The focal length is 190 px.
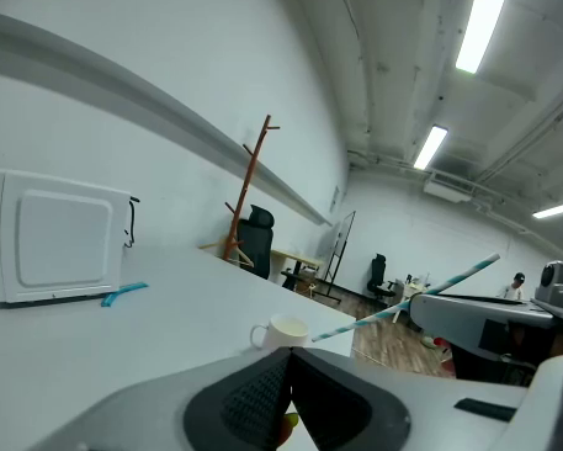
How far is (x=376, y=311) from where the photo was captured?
10.034 feet

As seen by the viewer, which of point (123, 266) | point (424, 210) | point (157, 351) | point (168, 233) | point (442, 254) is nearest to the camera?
point (157, 351)

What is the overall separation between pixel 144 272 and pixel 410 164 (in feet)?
14.334

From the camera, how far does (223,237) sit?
151.0cm

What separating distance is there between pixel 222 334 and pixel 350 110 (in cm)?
329.4

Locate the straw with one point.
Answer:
(456, 280)

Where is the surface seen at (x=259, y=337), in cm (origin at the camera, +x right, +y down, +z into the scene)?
(-5.5, 26.4, 39.1)

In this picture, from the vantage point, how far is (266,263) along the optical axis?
5.605ft

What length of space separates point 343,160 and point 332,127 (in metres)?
1.135

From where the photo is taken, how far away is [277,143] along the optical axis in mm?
1612

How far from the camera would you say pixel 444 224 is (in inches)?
130.81

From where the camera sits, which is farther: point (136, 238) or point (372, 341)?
point (372, 341)

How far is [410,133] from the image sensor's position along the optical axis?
2.730m

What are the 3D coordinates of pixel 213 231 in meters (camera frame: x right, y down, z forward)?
(-0.520, 0.034, 1.395)

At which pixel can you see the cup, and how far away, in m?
[285,333], 0.292 m

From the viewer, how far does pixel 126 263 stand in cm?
54.6

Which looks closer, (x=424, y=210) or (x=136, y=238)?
(x=136, y=238)

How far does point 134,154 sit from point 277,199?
4.995ft

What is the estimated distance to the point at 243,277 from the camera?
808mm
